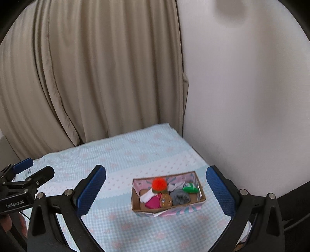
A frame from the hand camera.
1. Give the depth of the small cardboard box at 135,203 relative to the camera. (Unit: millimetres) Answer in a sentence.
The camera is separated from the small cardboard box at 135,203 by 493 mm.
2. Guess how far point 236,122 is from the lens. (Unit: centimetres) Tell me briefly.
The z-distance from the camera to point 236,122 is 59.3 cm.
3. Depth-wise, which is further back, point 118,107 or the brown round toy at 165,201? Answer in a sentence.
Given point 118,107 and the brown round toy at 165,201, the farther one from the lens is point 118,107.
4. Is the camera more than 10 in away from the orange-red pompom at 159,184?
Yep.
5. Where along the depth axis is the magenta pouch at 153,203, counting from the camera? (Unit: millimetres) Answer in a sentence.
The range from the camera to the magenta pouch at 153,203 is 506 mm.
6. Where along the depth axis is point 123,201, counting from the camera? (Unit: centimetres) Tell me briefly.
The range from the camera to point 123,201 is 56.6 cm.
